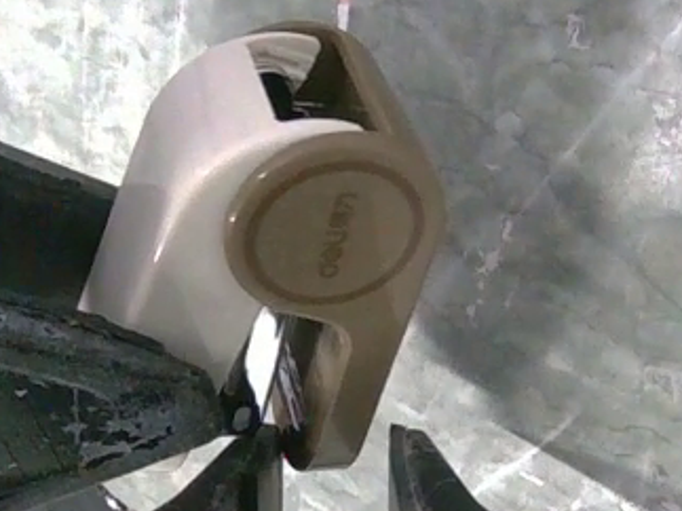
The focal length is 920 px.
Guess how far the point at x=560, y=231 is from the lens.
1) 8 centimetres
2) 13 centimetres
2

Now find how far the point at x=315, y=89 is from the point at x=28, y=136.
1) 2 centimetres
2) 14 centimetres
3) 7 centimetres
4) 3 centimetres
2

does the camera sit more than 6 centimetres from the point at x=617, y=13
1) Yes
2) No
1

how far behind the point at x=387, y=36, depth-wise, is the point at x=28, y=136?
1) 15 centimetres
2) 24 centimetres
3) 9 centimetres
3

